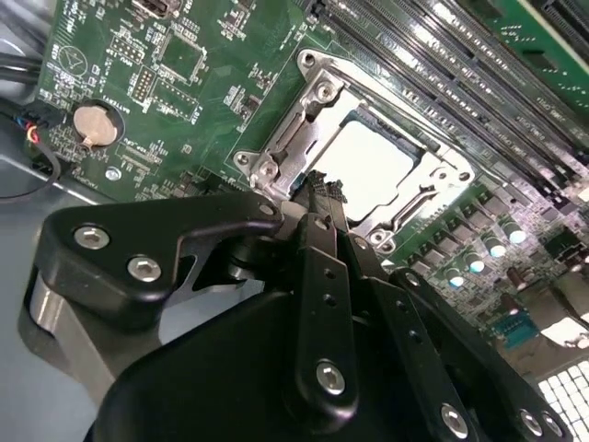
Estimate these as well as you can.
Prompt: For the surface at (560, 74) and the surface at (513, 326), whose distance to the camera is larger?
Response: The surface at (513, 326).

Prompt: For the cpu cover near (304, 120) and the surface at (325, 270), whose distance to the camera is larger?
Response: The cpu cover near (304, 120).

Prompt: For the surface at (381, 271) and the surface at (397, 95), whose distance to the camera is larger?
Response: The surface at (397, 95).

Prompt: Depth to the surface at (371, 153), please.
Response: 16.6 cm.

